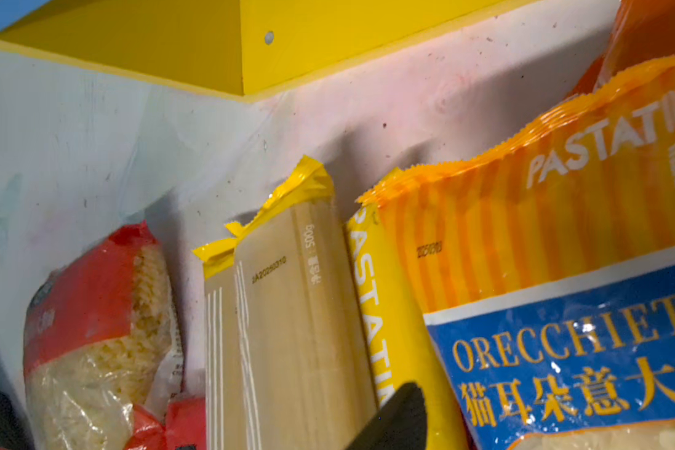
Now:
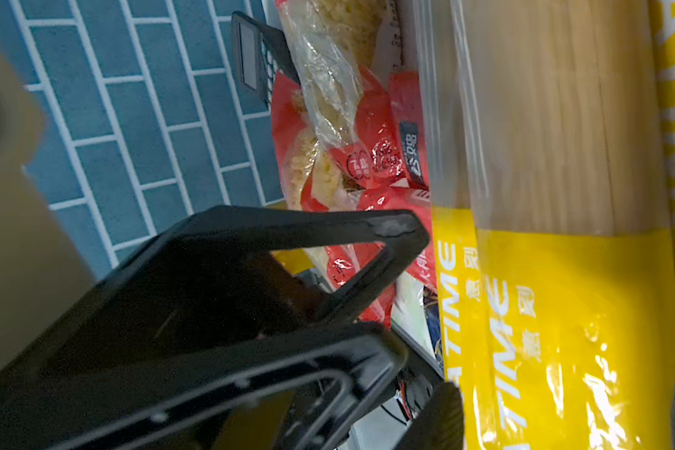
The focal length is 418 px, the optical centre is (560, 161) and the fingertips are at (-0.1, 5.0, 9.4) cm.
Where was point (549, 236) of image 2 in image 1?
out of view
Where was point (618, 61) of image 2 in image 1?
[343, 360]
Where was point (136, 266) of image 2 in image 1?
out of view
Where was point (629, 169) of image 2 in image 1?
[348, 414]
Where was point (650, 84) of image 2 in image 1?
[364, 365]
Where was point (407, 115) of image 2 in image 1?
[184, 439]
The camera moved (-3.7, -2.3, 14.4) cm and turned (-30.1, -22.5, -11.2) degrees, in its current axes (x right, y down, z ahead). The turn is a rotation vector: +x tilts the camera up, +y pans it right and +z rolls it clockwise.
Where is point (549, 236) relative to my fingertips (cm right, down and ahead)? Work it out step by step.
In image 1: out of view, so can't triangulate
Depth ~ 11.1 cm
Right of the camera = (x - centre x) * depth / focal length = (549 - 560) * 11.1 / 418 = -0.3 cm
Down from the camera = (y - centre y) * depth / focal length = (236 - 161) * 11.1 / 418 = 2.0 cm
From the fingertips = (right, down, depth) - fingertips = (-0.3, 2.0, 11.1) - (-0.1, 5.0, 9.4) = (-0.2, -3.0, 1.7) cm
Between the fingers? no
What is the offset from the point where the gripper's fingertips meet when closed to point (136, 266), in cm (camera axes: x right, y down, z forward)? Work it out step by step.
In image 1: out of view, so can't triangulate
Depth ~ 11.5 cm
Right of the camera ~ -11.7 cm
Down from the camera ~ 2.7 cm
From the fingertips = (right, down, depth) - fingertips = (-11.7, 2.7, 11.5) - (-0.1, 5.0, 9.4) = (-11.6, -2.3, 2.1) cm
Between the fingers? no
